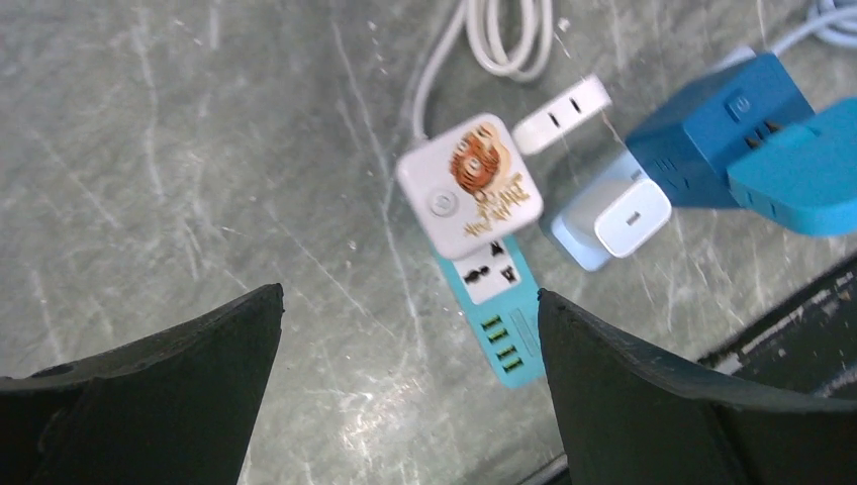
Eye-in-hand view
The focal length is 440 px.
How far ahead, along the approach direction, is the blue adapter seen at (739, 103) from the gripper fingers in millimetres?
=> Around 111 millimetres.
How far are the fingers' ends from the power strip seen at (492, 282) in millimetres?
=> Around 132 millimetres.
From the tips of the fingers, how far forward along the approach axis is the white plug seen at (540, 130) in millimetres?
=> Around 96 millimetres.
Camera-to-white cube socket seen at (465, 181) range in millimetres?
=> Around 205 millimetres.
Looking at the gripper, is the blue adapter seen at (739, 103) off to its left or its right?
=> Right.
